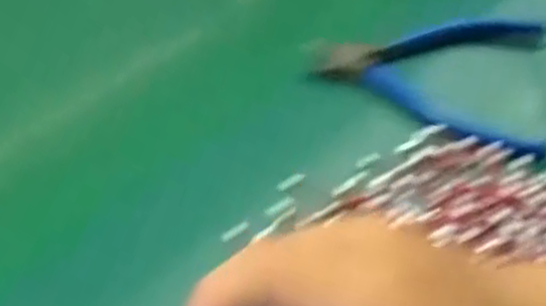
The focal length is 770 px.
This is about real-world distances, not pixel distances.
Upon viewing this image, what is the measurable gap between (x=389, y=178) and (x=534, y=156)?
7.7cm

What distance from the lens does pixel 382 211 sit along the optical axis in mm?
381

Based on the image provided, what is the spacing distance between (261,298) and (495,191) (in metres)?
0.187

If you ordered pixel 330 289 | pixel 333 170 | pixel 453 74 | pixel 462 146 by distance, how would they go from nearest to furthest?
pixel 330 289 → pixel 462 146 → pixel 453 74 → pixel 333 170

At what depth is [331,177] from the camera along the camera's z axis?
2.590 feet

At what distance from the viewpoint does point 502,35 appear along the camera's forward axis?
1.562 feet

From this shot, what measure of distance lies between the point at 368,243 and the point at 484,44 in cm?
26.2

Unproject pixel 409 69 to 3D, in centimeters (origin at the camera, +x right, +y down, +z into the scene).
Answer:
(8.0, -4.9, 45.0)

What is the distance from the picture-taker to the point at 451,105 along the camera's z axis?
1.435ft

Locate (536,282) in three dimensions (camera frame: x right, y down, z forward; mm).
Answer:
(92, 45, 271)

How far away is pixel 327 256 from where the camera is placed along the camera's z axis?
0.245 m

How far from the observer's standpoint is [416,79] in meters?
0.447

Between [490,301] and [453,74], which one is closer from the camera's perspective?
[490,301]

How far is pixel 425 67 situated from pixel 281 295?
24.7 cm

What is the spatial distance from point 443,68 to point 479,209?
0.110 metres

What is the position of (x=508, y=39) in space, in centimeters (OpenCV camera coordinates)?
(14.7, -7.1, 47.7)

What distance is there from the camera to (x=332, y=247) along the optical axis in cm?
24.7

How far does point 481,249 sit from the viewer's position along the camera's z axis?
0.365 metres

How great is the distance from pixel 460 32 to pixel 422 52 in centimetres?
3.0

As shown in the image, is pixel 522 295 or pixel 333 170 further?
pixel 333 170

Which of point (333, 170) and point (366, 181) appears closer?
point (366, 181)

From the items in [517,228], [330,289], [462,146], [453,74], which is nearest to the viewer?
[330,289]

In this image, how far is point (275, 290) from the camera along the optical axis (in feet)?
0.799
